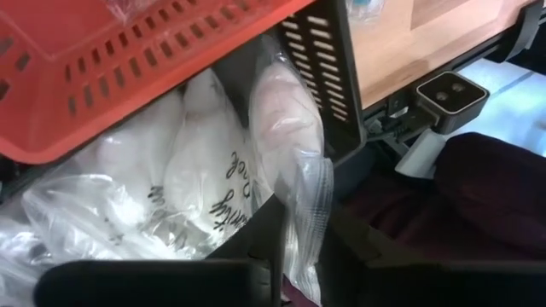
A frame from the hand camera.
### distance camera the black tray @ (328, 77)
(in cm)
16.7 centimetres

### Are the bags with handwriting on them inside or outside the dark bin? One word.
Inside

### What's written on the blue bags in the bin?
The bags aren't blue, they're clear plastic with whitish contents and black handwriting.

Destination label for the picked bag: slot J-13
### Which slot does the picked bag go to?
The picked bag goes to slot J-13.

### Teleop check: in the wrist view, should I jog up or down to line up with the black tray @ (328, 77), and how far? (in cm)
Up: 4.3 centimetres

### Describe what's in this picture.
A gripper is at a dark slotted bin holding clear plastic bags of whitish items, some with black handwriting, with a red slotted basket above and a wooden surface at the upper right.

